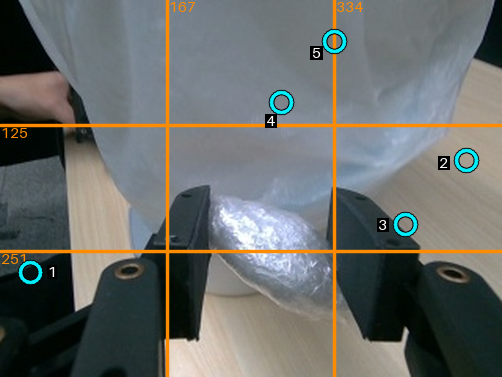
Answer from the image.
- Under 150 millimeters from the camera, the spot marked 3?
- No
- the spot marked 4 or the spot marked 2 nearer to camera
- The spot marked 4
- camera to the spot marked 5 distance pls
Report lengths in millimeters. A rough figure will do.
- Around 130 millimeters
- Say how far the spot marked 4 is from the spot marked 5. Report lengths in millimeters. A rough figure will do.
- Around 30 millimeters
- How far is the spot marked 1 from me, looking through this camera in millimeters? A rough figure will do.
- Around 380 millimeters
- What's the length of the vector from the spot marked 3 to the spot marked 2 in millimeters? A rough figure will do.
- Around 117 millimeters
